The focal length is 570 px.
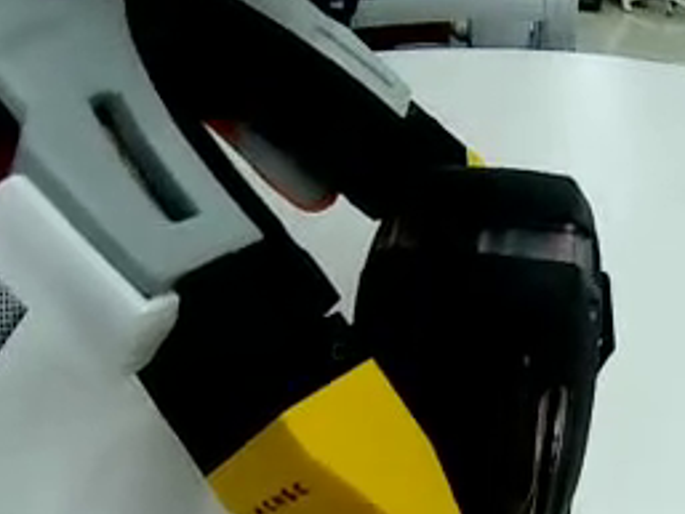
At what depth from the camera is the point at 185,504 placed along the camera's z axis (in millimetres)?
151

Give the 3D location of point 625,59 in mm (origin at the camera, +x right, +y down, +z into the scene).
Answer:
(216, -172, 401)

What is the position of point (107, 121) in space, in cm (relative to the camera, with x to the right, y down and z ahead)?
(-3.4, -2.1, 7.7)

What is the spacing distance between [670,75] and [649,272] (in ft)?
0.870

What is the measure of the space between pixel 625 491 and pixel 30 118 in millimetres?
156

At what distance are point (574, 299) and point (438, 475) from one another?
0.035 m

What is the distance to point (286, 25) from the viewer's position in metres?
0.129

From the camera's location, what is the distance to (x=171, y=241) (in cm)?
7.0

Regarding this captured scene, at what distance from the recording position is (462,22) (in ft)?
2.883

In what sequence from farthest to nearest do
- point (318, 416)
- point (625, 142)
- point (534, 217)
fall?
point (625, 142)
point (534, 217)
point (318, 416)

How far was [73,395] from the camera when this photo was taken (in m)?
0.197

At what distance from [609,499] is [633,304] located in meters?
0.082

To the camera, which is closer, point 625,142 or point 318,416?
point 318,416

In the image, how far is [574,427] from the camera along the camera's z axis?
0.284 feet

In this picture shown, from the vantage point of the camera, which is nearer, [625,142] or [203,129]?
[203,129]

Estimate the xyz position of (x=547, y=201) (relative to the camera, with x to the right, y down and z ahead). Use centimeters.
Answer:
(3.5, -1.1, 9.5)

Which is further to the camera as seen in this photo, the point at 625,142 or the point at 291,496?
the point at 625,142

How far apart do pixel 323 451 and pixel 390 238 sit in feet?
0.149

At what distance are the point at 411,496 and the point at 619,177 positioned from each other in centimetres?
23.5

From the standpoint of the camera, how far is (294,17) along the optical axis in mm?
134

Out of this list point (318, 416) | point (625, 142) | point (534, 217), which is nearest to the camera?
point (318, 416)

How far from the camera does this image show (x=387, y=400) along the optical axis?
0.251 ft

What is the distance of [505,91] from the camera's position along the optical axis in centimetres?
35.6
